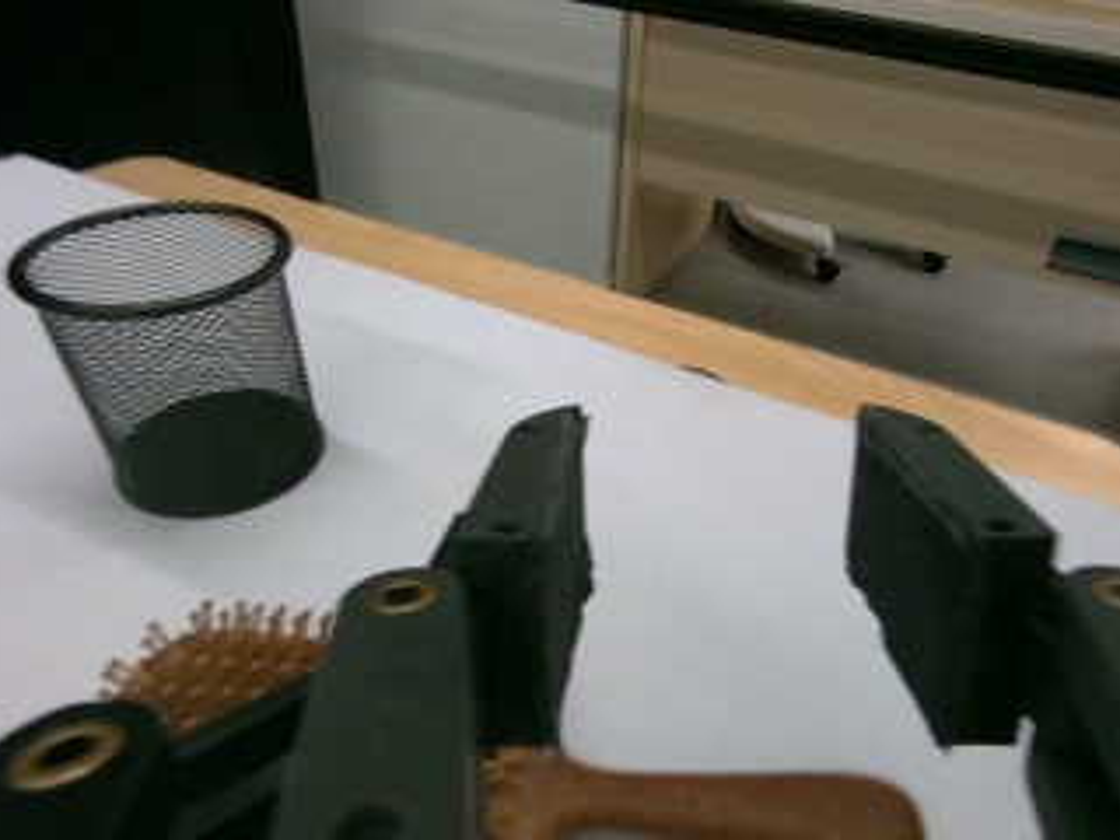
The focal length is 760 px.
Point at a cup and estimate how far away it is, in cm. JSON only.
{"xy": [180, 358], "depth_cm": 26.5}
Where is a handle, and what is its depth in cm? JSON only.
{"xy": [705, 803], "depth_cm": 21.7}
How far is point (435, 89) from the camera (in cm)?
157.3
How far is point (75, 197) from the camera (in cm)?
53.0
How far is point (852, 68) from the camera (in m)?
1.264
